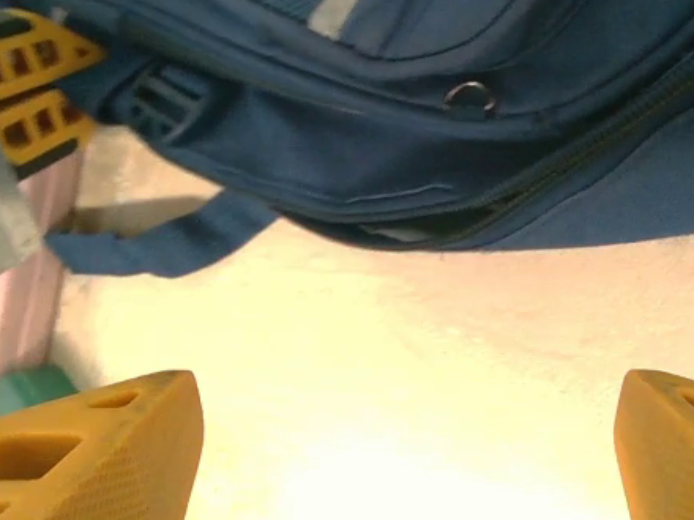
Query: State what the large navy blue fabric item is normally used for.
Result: It is normally used for carrying and storing belongings.
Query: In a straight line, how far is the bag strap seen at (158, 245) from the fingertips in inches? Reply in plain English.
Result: The bag strap seen at (158, 245) lies roughly 7.7 in from the fingertips.
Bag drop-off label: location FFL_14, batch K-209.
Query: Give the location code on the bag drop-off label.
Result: The location code is FFL_14.
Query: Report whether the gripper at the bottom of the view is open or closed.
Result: The gripper is open.
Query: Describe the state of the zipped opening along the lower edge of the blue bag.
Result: Partly open
